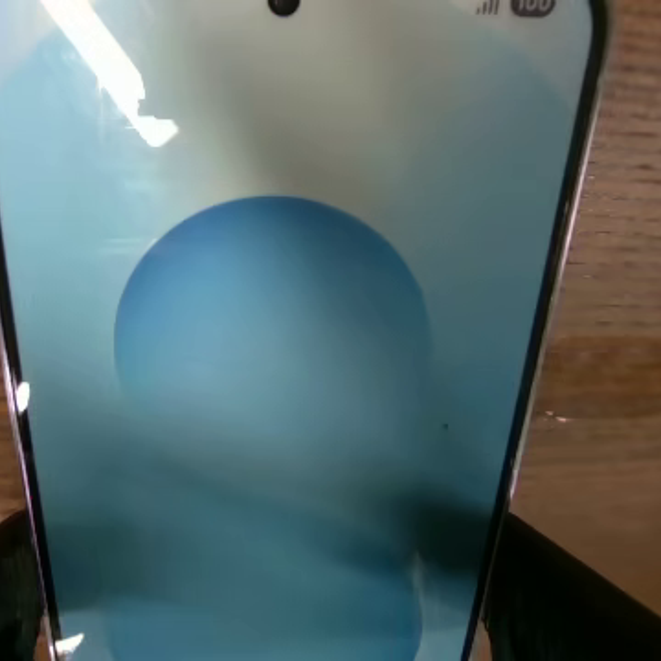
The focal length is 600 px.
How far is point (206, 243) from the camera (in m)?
0.065
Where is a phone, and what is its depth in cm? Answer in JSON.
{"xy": [281, 168], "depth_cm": 6.3}
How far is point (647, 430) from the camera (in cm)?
12.0
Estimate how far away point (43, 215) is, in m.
0.062
